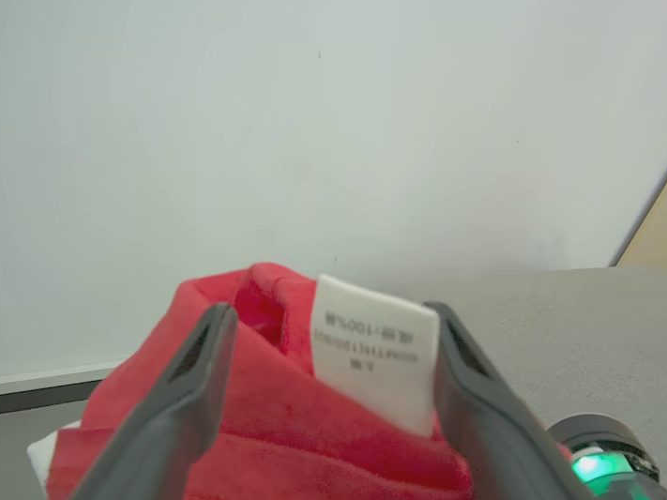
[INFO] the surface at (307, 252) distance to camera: 33.4 inches
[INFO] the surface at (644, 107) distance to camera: 46.3 inches
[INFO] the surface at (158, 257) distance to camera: 26.9 inches
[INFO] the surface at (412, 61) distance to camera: 30.7 inches
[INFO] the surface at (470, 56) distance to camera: 33.2 inches
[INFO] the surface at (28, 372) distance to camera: 25.4 inches
